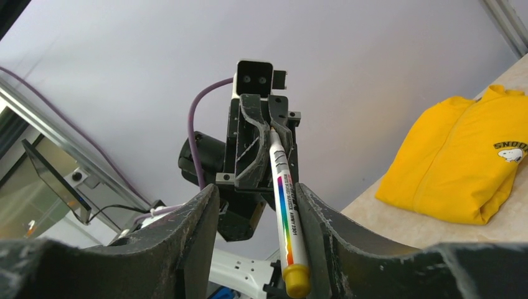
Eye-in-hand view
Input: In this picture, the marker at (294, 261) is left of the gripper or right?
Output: right
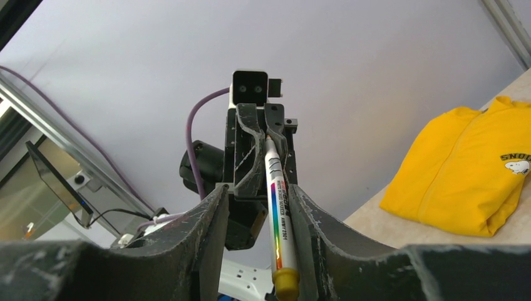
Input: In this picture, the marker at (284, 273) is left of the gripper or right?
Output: right
